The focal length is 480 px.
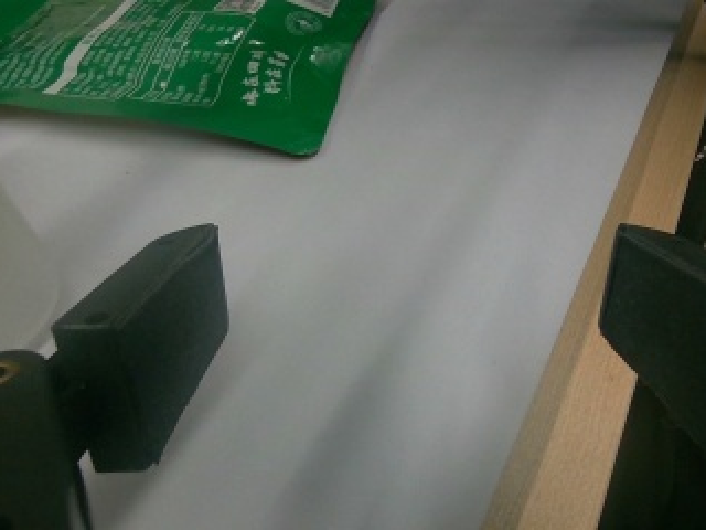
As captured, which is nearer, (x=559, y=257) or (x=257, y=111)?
(x=559, y=257)

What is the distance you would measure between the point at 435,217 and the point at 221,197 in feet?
0.265

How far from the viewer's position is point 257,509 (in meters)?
0.118

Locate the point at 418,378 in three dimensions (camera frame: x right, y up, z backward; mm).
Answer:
(19, -33, -137)

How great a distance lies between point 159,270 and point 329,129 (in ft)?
0.458

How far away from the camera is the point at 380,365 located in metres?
0.140

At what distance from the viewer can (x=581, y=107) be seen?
0.215 meters

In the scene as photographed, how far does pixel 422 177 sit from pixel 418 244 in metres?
0.034

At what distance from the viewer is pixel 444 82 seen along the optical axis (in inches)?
8.96

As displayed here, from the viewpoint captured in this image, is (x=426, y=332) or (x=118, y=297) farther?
(x=426, y=332)

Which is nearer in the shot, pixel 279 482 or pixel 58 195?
pixel 279 482

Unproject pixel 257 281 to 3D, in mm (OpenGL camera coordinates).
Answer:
(-31, -5, -160)

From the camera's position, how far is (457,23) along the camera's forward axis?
0.861 feet

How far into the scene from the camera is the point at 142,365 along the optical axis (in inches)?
2.92

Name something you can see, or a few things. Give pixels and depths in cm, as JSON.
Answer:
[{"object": "green pouch", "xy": [166, 67], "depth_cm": 21.9}]

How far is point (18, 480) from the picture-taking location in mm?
52

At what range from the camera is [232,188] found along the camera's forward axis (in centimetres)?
18.7

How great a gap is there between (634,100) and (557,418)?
0.548ft
